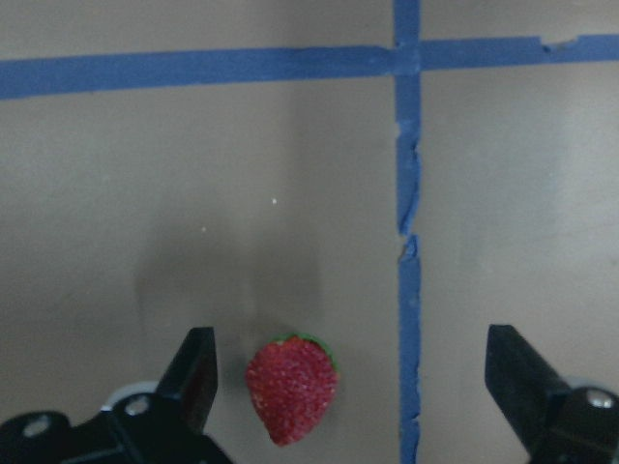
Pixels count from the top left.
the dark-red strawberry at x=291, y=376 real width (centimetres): 3.3
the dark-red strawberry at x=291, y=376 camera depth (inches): 6.1
